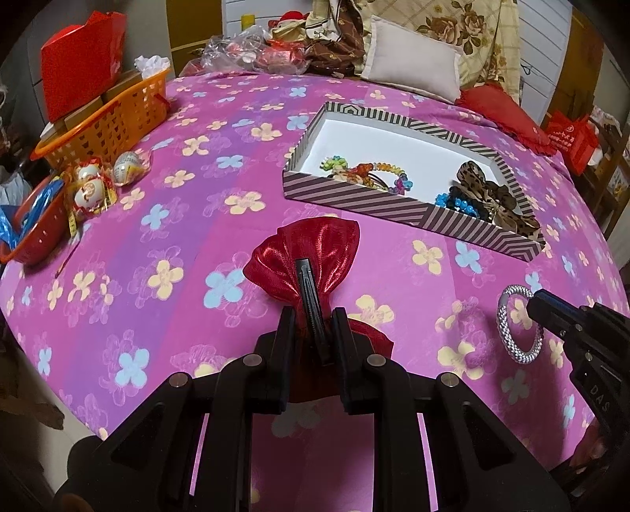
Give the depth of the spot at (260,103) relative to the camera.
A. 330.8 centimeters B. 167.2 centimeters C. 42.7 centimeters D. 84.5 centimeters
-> C.
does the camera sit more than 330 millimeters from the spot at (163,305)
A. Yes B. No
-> B.
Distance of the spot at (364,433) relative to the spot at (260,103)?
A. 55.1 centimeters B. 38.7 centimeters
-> A.
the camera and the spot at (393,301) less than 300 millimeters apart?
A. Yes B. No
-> A.
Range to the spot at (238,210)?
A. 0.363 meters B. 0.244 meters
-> B.
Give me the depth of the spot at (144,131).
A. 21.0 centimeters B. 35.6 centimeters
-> B.
